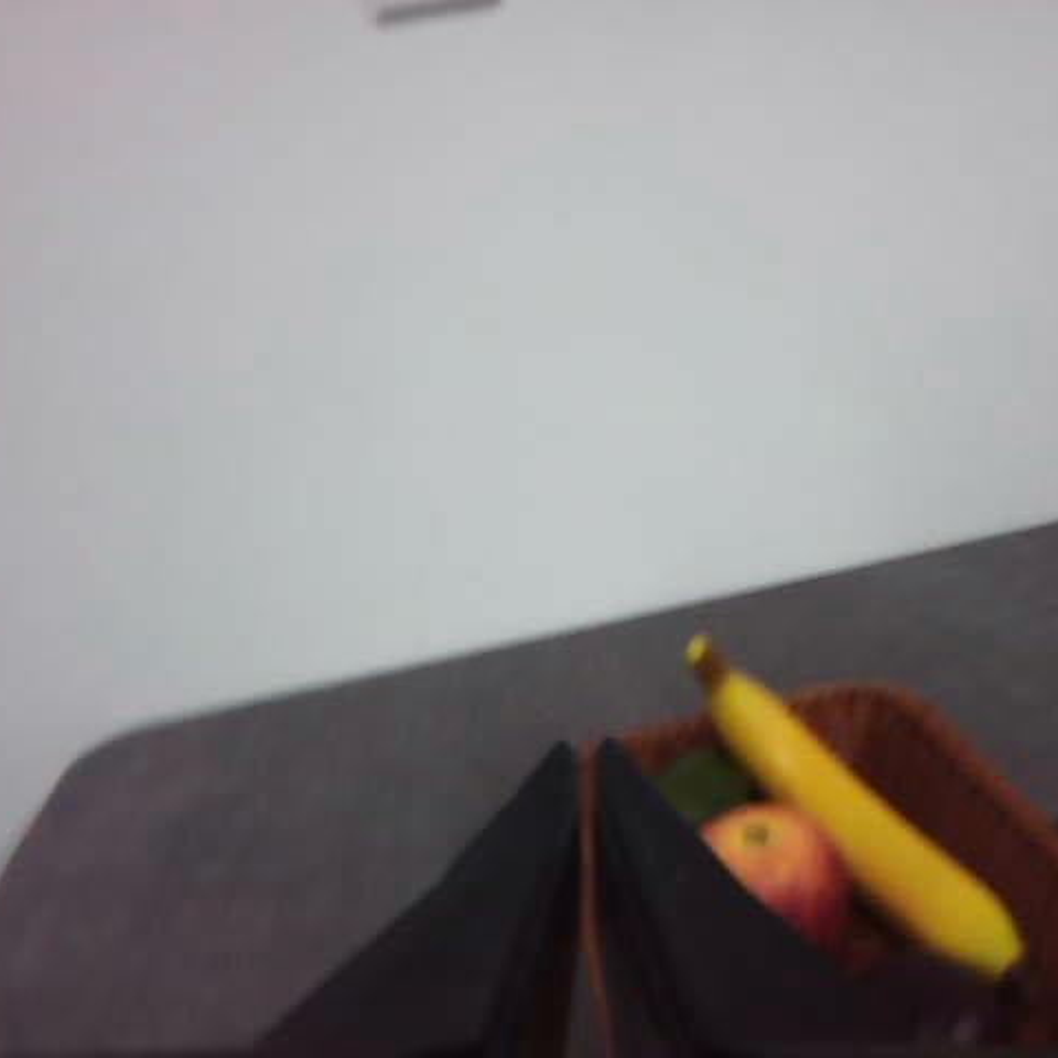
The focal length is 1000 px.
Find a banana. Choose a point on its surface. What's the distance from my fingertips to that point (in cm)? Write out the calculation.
Where the fingertips would meet: pixel (595, 771), depth ≈ 12.3 cm
Banana: pixel (858, 827), depth ≈ 43.7 cm
Forward = object depth - fingertip depth = 43.7 - 12.3 = 31.4 cm
Right of the fingertips ≈ 11.7 cm
Down from the fingertips ≈ 10.0 cm
Distance = √(forward² + right² + down²) = √(31.4² + 11.7² + 10.0²) = 35.0 cm
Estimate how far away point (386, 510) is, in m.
0.742
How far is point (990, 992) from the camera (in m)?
0.334
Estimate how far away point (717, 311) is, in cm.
74.1
